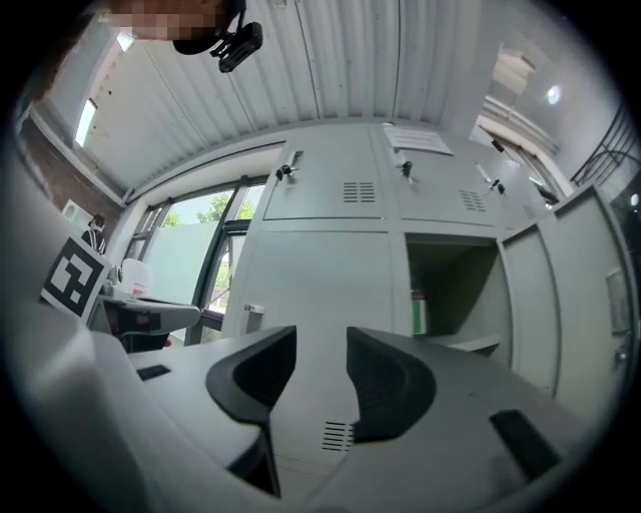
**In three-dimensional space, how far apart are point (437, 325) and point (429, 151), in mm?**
606 millimetres

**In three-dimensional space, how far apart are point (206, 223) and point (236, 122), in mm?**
1202 millimetres

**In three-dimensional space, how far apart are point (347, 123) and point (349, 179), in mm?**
1289 millimetres

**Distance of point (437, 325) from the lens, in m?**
0.46 metres

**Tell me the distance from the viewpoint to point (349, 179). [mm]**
333 millimetres

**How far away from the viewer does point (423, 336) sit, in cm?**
27 centimetres

